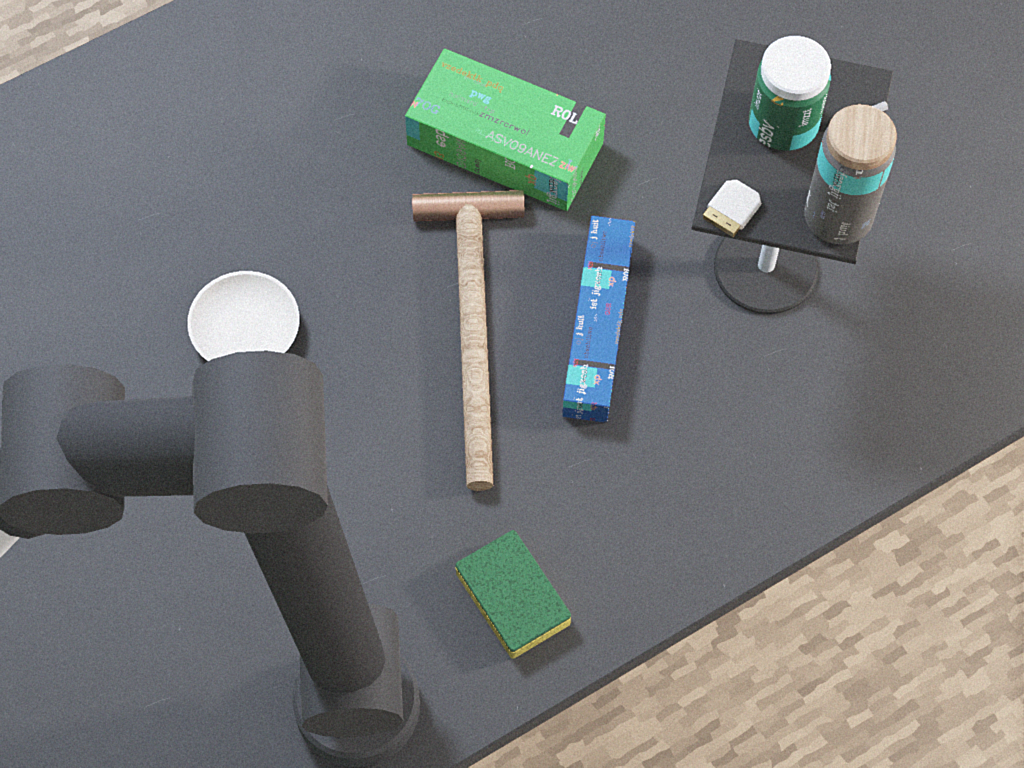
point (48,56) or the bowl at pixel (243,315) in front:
The bowl at pixel (243,315)
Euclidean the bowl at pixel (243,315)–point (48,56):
1.16 m
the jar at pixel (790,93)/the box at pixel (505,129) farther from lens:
The box
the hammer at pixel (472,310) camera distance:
2.11 m
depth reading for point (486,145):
2.15 m
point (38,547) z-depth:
2.03 m
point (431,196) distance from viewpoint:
2.16 m
